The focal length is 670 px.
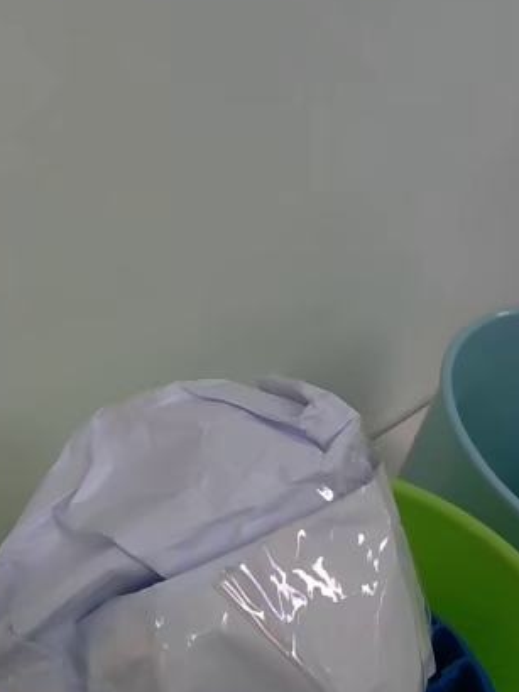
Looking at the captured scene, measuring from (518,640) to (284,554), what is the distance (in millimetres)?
159

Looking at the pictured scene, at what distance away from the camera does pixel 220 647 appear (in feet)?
0.276

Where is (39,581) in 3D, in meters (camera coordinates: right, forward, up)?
(-0.031, 0.091, -0.033)

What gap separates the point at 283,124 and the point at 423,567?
0.623 feet

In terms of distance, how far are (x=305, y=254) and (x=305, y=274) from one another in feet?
0.045

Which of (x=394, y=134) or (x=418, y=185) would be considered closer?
(x=394, y=134)

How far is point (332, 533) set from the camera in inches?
3.78

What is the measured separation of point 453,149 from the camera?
0.396 meters

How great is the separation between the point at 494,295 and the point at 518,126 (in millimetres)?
172

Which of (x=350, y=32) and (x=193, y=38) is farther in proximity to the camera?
(x=350, y=32)

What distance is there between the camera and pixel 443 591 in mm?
231

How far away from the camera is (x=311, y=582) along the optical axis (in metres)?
0.091

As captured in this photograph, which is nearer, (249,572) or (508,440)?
(249,572)

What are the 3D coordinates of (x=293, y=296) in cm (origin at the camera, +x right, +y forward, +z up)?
(1.8, 36.9, 2.6)

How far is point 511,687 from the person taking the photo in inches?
8.39

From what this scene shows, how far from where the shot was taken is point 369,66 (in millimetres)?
309

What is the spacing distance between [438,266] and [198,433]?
1.292 feet

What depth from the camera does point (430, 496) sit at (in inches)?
8.83

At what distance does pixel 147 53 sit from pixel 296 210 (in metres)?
0.118

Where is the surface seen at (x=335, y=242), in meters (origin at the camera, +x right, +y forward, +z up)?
(0.041, 0.368, 0.055)

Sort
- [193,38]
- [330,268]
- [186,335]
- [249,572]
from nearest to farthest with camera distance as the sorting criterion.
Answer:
[249,572] < [193,38] < [186,335] < [330,268]

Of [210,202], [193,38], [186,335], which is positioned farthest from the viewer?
[186,335]

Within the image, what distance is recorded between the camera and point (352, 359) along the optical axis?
1.502ft
